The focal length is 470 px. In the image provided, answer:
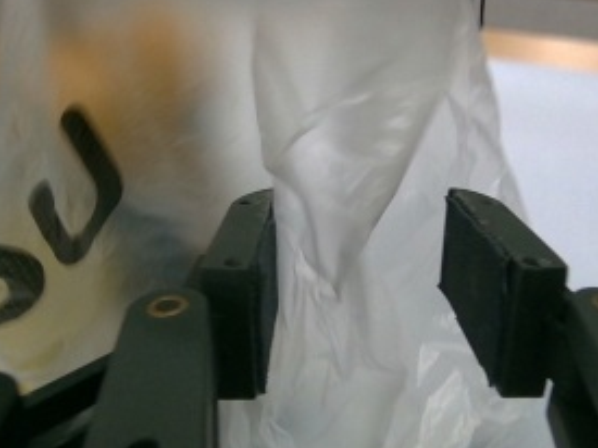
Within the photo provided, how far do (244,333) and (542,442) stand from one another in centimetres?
14.0

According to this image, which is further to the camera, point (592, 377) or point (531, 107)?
point (531, 107)

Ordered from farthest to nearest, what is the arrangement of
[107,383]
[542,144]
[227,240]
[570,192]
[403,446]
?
[542,144]
[570,192]
[403,446]
[227,240]
[107,383]

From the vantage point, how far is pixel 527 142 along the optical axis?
27.7cm

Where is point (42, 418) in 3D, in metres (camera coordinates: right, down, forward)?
(-0.034, 0.026, 0.066)

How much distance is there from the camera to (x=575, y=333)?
6.6 centimetres

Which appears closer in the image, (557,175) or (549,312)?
(549,312)

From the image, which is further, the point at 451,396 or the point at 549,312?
the point at 451,396

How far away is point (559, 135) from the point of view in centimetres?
27.8

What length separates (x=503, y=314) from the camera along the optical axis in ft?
0.252

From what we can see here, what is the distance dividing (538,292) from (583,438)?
0.021 meters

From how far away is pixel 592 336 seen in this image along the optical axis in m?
0.062

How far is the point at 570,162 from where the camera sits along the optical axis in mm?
260

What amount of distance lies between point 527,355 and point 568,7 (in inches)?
61.85

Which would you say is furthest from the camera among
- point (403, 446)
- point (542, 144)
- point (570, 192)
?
point (542, 144)

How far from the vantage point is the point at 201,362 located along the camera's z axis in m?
0.062

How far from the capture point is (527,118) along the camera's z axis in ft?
0.962

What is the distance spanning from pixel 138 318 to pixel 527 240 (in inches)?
2.57

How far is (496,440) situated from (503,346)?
0.108 meters

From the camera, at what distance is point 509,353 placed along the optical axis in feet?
0.252

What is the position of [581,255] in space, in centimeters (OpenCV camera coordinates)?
(13.5, 1.5, 21.4)

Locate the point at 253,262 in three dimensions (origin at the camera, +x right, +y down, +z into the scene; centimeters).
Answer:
(-0.7, 0.6, 7.8)
